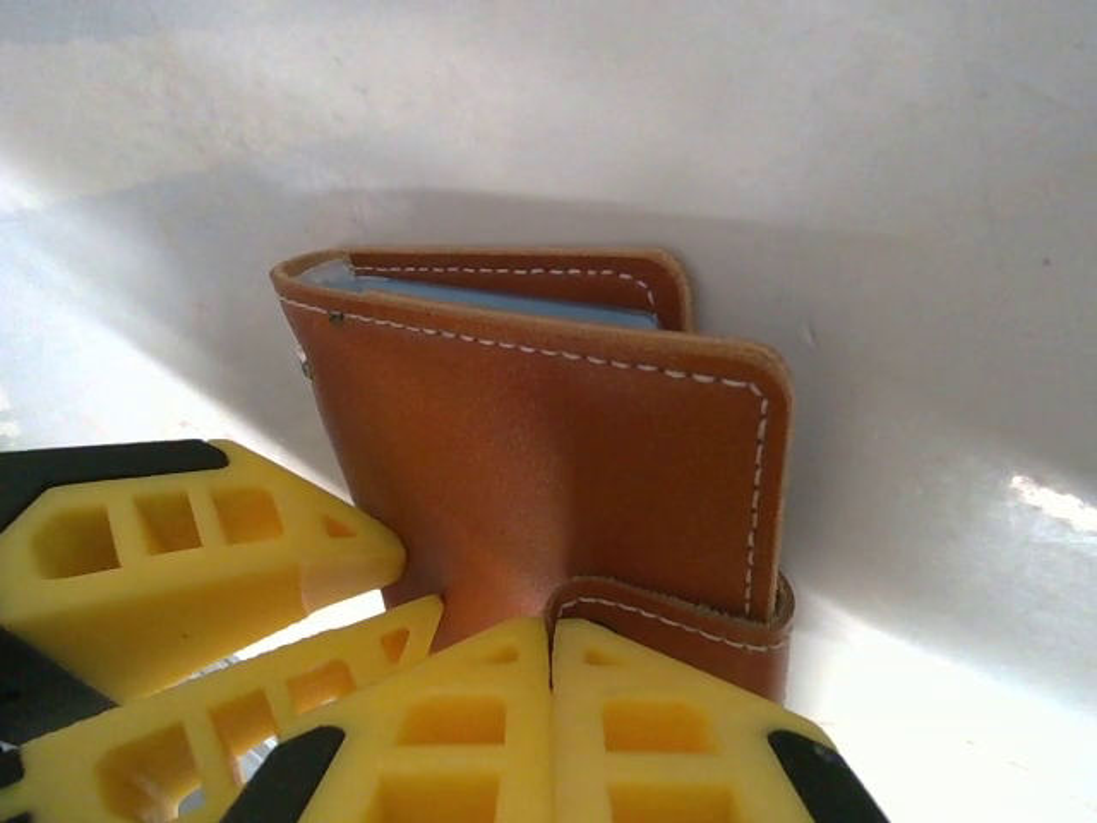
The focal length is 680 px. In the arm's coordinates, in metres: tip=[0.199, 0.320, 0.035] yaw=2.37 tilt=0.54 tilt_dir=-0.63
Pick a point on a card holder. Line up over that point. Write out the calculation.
Card holder: pixel (557, 467)
Spot straight below the gripper: (628, 551)
Error right in the image ≈ -0.003 m
Error up in the image ≈ 0.028 m
Image right, in the arm's axes = (cos(yaw), sin(yaw)) = (cos(2.37), sin(2.37)) = (-0.717, 0.697)
Image up, in the arm's axes = (-sin(yaw), cos(yaw)) = (-0.697, -0.717)
Move = error right * image right + error up * image up = -0.003 * (-0.717, 0.697) + 0.028 * (-0.697, -0.717) = (-0.017, -0.022) m
New position = tip + move = (0.199, 0.320) + (-0.017, -0.022) = (0.182, 0.298) m
Length of the move = sqrt((-0.017)^2 + (-0.022)^2) = 0.028 m
Lined up already (within 0.02 m)? 0.028 >= 0.02, so no
